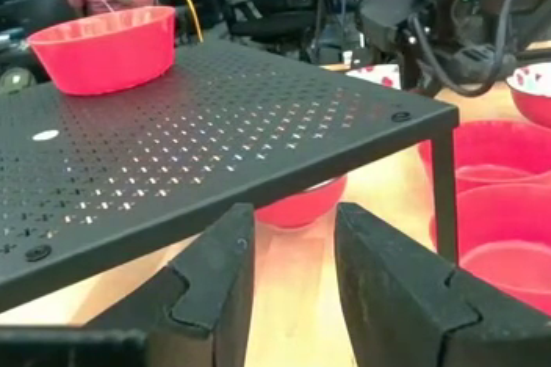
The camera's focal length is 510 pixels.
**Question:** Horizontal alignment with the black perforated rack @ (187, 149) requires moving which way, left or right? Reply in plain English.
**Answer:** In the photo, the black perforated rack @ (187, 149) is found to the left of the gripper.

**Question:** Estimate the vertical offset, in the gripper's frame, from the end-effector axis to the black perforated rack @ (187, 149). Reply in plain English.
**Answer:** The TCP, moving up or down in gripper coordinates to center on the black perforated rack @ (187, 149), needs to go 4.0 cm down.

